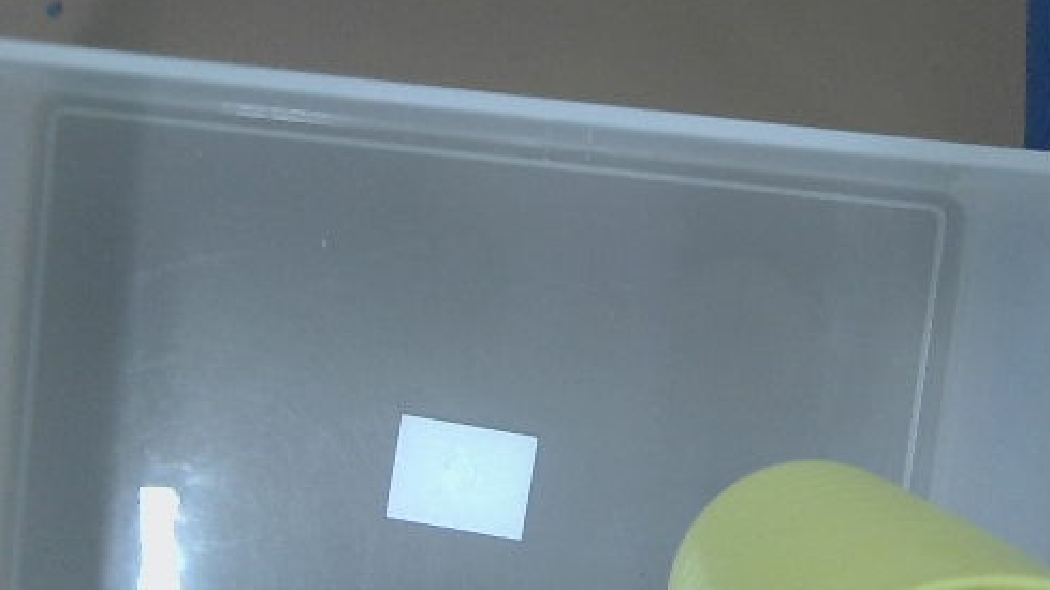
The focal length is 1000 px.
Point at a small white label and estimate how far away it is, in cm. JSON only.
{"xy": [464, 470], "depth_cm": 32.1}
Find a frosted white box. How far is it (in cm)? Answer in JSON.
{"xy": [570, 181], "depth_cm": 31.4}
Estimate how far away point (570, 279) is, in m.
0.317
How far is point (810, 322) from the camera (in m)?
0.315
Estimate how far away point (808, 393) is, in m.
0.316
